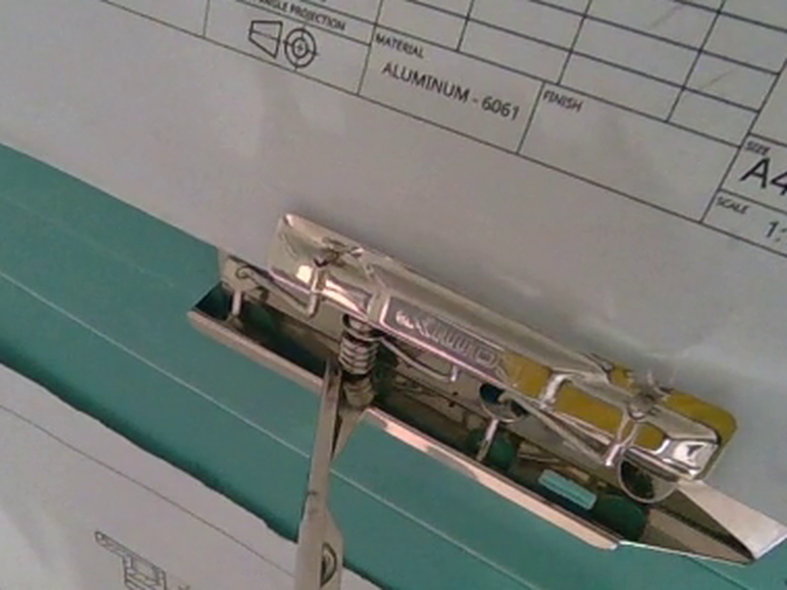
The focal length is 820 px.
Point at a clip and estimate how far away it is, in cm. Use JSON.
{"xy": [605, 451], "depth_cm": 11.4}
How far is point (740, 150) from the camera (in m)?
0.094
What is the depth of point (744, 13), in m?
0.088
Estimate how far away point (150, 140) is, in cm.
14.2
